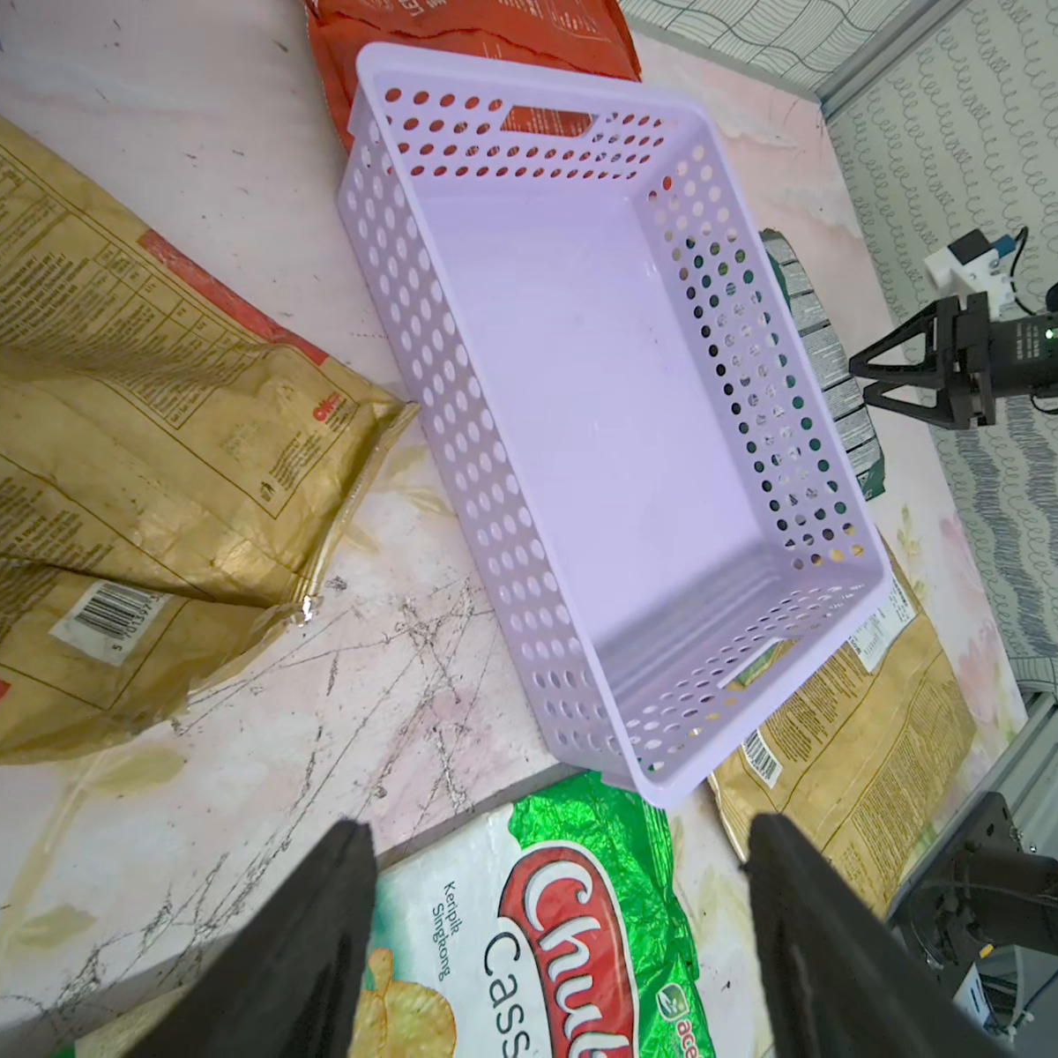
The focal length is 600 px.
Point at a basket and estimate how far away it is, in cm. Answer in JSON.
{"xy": [581, 302], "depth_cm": 41.2}
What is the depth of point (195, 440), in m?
0.237
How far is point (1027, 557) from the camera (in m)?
0.686
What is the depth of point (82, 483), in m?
0.210
